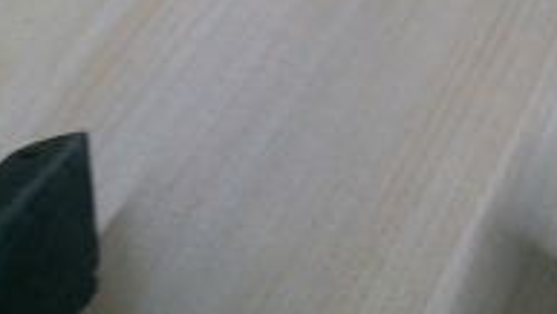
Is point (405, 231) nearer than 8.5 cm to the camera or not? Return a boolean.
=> false
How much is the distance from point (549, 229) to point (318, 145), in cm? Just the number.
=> 4.2
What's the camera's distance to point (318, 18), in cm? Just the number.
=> 12.6
